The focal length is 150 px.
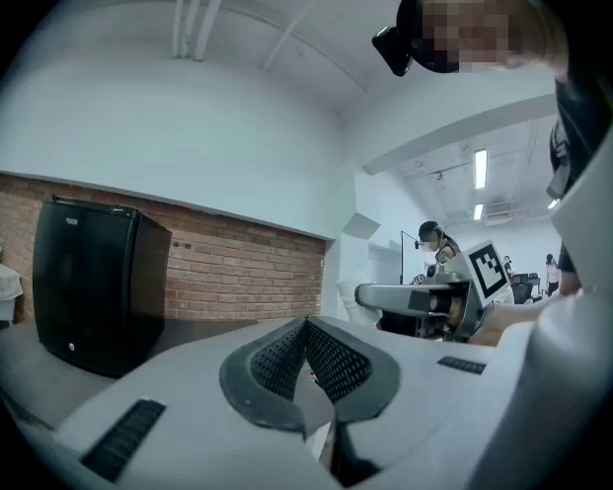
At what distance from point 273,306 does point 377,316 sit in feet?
3.254

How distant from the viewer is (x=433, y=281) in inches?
6.49

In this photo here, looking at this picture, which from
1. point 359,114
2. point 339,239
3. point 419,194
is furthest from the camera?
point 419,194

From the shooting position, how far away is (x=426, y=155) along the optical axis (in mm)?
1932

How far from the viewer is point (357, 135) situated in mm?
1377

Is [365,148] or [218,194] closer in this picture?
[218,194]

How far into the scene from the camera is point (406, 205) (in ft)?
8.016

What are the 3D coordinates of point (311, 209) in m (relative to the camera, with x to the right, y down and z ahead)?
(0.039, -0.275, 1.148)

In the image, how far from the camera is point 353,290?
0.165m

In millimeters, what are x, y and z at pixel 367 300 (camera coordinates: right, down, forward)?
(67, 61, 151)

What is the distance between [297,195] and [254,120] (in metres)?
0.707

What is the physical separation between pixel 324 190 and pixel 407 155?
2.744 ft

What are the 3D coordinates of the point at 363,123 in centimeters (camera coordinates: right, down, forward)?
(64.2, -134.6, 132.8)

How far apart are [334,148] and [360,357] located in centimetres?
176.8

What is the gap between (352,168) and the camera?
123.2 cm

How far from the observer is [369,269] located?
1.552 metres

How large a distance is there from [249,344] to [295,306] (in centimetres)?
114.6

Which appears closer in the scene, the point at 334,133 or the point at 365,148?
the point at 365,148

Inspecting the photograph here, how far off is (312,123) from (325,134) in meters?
0.179

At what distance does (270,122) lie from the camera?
1003 mm

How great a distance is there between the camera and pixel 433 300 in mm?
119

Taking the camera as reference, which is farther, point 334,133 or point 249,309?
point 334,133

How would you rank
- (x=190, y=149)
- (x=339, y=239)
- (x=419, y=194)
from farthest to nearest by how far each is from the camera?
(x=419, y=194)
(x=339, y=239)
(x=190, y=149)
